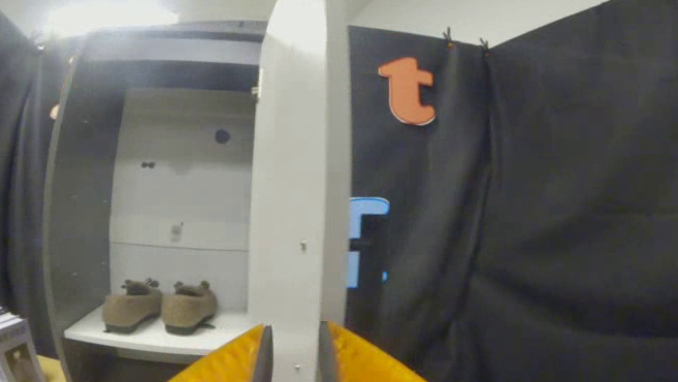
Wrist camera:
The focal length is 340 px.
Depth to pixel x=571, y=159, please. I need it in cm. Approximately 82.2 cm
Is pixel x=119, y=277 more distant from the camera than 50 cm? Yes
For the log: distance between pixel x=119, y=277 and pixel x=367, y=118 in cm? Approximately 86.3 cm
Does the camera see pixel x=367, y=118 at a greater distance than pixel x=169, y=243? Yes
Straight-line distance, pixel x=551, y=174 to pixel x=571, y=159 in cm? Approximately 8.6 cm
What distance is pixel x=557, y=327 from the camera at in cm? Approximately 73.7 cm
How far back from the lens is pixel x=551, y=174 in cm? Approximately 88.0 cm
